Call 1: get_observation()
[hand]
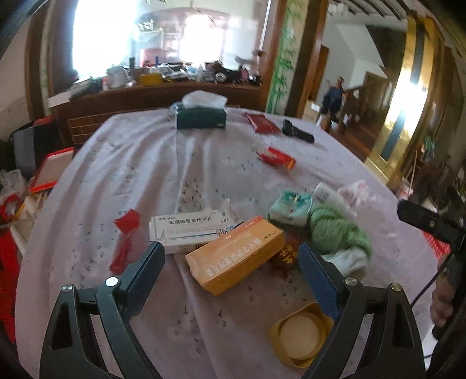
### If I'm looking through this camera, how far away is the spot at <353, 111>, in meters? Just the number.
2.609

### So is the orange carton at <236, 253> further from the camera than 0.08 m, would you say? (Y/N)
Y.

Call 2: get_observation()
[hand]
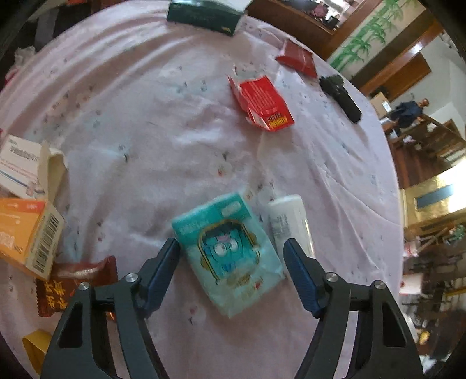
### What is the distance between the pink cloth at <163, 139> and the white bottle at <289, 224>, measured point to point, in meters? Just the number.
0.127

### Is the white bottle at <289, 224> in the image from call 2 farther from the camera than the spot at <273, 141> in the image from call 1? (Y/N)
N.

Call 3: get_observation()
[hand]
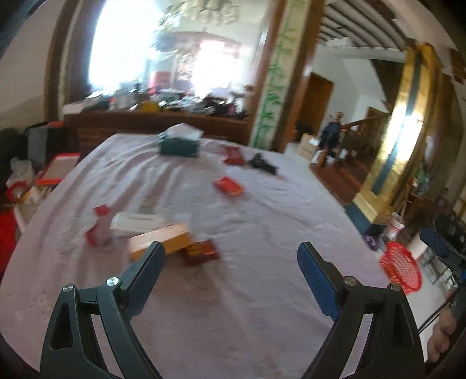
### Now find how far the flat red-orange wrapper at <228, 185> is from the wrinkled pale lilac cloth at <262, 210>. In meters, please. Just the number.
0.118

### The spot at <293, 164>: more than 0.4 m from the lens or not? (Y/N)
Y.

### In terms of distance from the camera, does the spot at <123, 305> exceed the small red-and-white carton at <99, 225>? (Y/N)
N.

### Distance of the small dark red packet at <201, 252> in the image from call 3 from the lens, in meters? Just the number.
0.281

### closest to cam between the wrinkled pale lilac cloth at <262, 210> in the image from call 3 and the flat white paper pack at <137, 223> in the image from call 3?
flat white paper pack

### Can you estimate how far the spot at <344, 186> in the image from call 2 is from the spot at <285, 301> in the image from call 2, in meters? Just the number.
0.161

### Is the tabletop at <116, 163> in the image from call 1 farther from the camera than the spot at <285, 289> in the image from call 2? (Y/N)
Y.

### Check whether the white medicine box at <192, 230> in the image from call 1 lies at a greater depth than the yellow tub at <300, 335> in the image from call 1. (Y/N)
Y.

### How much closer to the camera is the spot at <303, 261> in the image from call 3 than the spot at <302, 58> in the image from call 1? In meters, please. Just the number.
0.684

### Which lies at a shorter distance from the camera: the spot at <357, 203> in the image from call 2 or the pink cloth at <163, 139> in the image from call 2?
pink cloth at <163, 139> in the image from call 2

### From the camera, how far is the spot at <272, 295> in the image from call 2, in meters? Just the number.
0.133

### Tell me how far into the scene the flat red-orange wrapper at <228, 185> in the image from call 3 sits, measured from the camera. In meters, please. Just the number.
0.503

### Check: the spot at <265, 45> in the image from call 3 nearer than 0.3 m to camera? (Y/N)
N.

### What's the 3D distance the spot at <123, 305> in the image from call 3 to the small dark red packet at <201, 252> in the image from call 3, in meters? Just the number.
0.228

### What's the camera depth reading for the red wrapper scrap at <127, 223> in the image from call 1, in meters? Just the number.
0.171

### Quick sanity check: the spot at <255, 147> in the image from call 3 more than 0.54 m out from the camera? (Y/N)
Y.

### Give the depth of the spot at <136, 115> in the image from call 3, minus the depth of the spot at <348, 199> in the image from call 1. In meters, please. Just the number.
0.495

